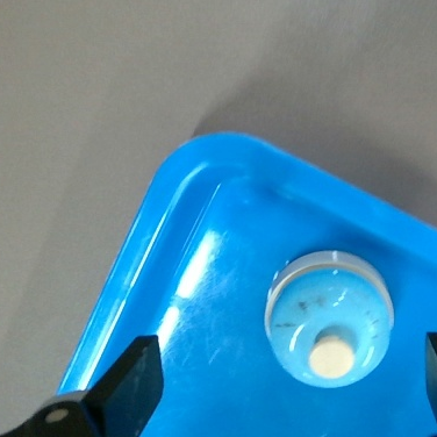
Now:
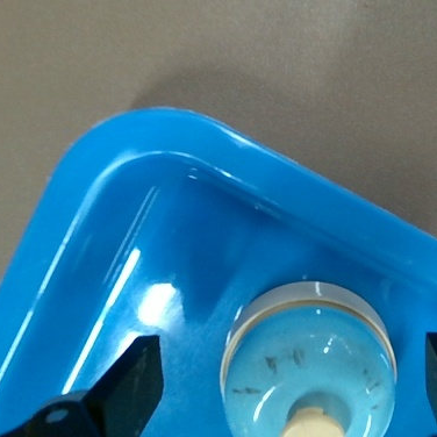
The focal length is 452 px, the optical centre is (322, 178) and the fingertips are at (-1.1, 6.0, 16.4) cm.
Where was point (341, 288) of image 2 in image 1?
[352, 255]
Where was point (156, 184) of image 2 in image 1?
[218, 181]
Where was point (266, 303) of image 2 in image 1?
[298, 266]
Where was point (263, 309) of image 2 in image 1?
[295, 270]
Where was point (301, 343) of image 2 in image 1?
[323, 293]
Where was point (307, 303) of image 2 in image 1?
[327, 266]
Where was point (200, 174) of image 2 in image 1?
[249, 173]
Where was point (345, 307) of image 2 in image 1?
[355, 268]
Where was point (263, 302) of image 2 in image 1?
[295, 265]
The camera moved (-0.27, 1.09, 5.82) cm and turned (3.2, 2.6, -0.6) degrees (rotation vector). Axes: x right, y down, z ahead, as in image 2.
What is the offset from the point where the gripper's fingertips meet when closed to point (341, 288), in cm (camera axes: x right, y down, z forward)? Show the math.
In image 1: (352, 255)
Lens distortion: small
Without the rotation = (352, 255) rotated by (-3.2, -2.6, 0.6) degrees = (331, 281)
Disparity in x = 331 - 341 = -10 px
Pixels from centre = 331 - 322 = 9 px
Depth = (focal length · move right - pixels from centre · move ahead) / disparity = (452 · (-0.27) - 9 · 5.82) / (-10) = (-122.04 - 52.38) / (-10) = -174.42 / (-10) = 17.4 cm
Right of the camera = (x - centre x) · depth / focal length = (341 - 322) · 17.4 / 452 = 0.7 cm
Down from the camera = (y - centre y) · depth / focal length = (288 - 178) · 17.4 / 452 = 4.2 cm
Offset = (right, down, depth) - fingertips = (0.7, 4.2, 17.4) - (-1.1, 6.0, 16.4) = (1.8, -1.8, 1.0) cm
Between the fingers? maybe
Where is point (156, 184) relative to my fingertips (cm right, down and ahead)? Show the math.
In image 1: (218, 181)
Lens distortion: small
Without the rotation = (218, 181) rotated by (-3.2, -2.6, 0.6) degrees = (196, 205)
Disparity in x = 196 - 156 = 40 px
Pixels from centre = 196 - 322 = -126 px
Depth = (focal length · move right - pixels from centre · move ahead) / disparity = (452 · (-0.27) - (-126) · 5.82) / 40 = (-122.04 - (-733.32)) / 40 = 611.28 / 40 = 15.3 cm
Right of the camera = (x - centre x) · depth / focal length = (156 - 322) · 15.3 / 452 = -5.6 cm
Down from the camera = (y - centre y) · depth / focal length = (184 - 178) · 15.3 / 452 = 0.2 cm
Offset = (right, down, depth) - fingertips = (-5.6, 0.2, 15.3) - (-1.1, 6.0, 16.4) = (-4.5, -5.8, -1.1) cm
Between the fingers? no
